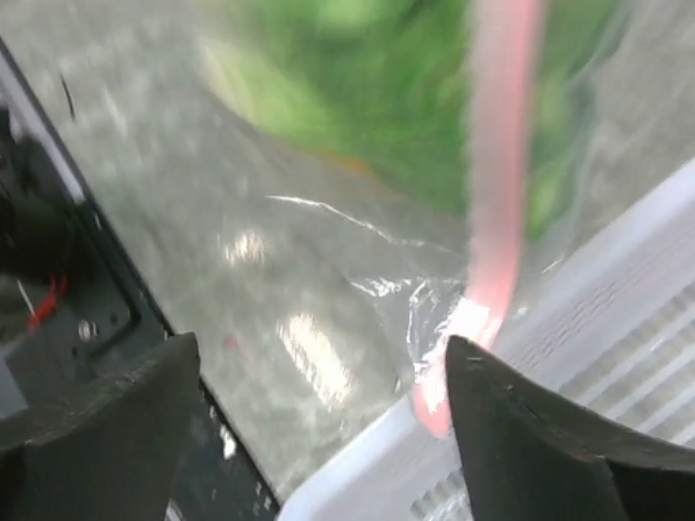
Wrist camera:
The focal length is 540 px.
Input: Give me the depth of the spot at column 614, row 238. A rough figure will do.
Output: Its depth is about 24 centimeters.
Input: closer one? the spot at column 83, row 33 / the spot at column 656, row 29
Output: The nearer one is the spot at column 656, row 29.
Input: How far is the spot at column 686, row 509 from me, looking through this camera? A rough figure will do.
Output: I'd say 5 centimeters.
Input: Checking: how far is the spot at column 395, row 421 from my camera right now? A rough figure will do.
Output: Approximately 24 centimeters.
